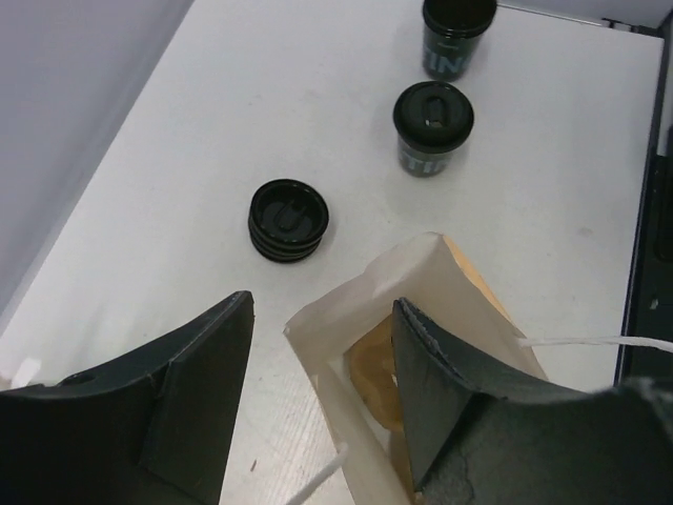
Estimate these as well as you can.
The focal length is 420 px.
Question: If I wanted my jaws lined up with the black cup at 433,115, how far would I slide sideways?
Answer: 4.3 inches to the right

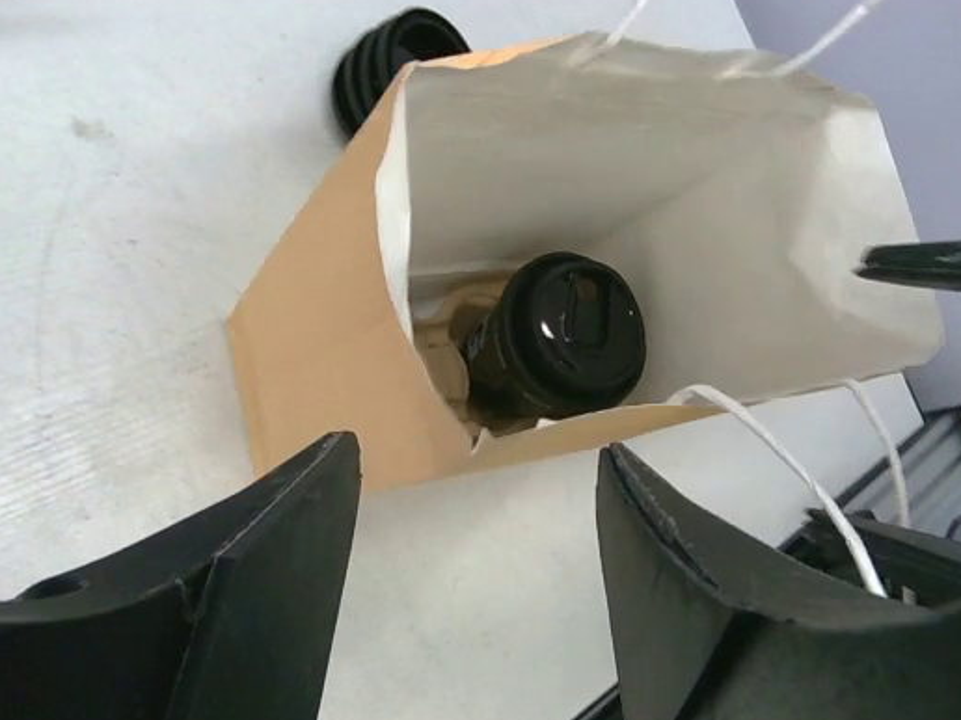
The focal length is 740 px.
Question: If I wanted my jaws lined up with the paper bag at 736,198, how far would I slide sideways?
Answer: 4.6 inches to the right

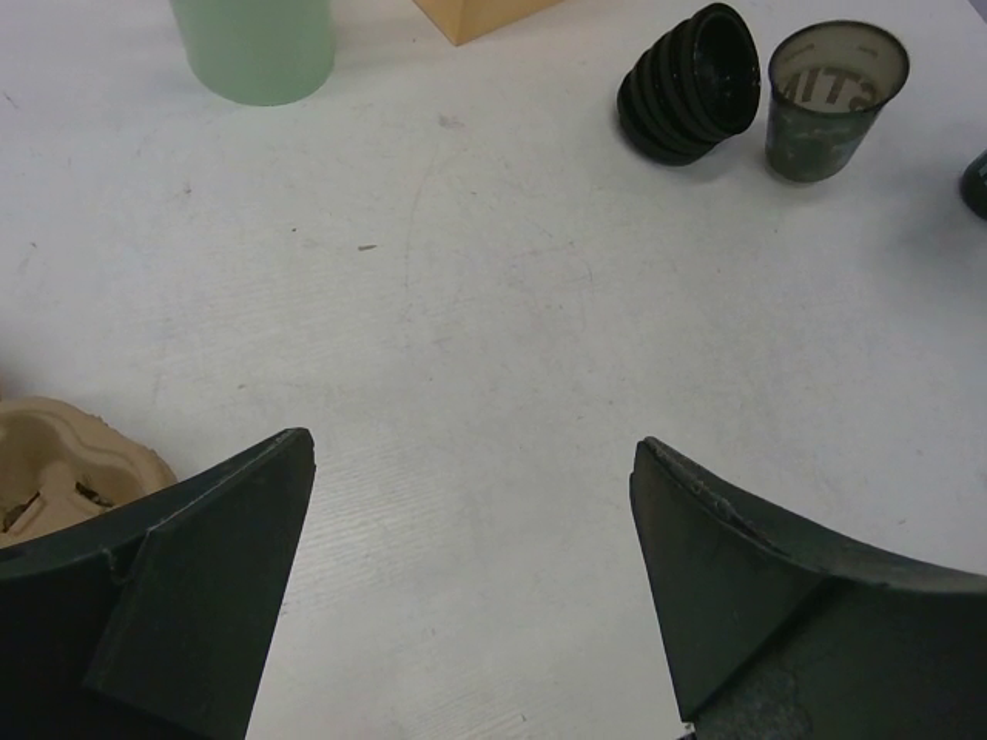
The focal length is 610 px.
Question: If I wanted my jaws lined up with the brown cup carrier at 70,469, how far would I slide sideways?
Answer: 8.2 inches to the left

